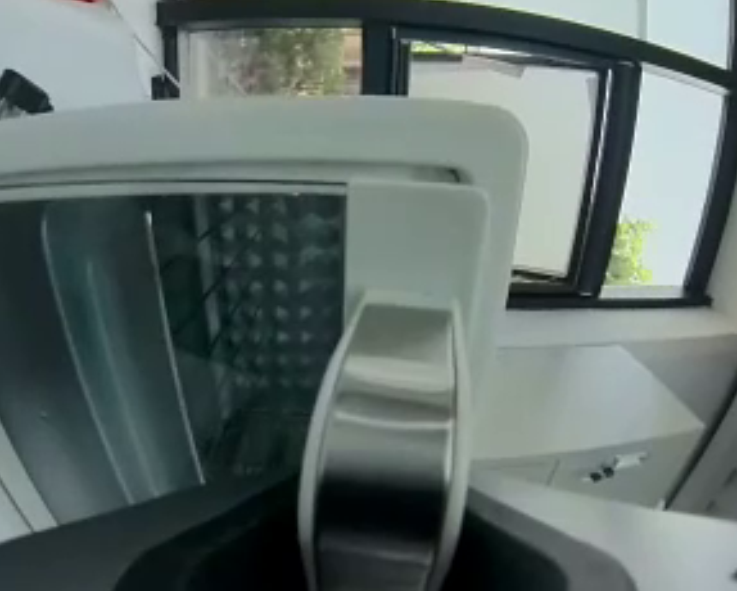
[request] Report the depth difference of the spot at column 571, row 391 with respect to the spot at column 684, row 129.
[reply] About -31 centimeters.
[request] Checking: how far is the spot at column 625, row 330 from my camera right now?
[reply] About 125 centimeters.
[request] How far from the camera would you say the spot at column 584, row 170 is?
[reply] About 131 centimeters.
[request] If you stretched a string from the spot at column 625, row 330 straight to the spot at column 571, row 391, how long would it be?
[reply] About 52 centimeters.
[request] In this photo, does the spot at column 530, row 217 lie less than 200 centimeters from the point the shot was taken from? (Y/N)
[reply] Y.
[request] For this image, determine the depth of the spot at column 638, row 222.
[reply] About 141 centimeters.
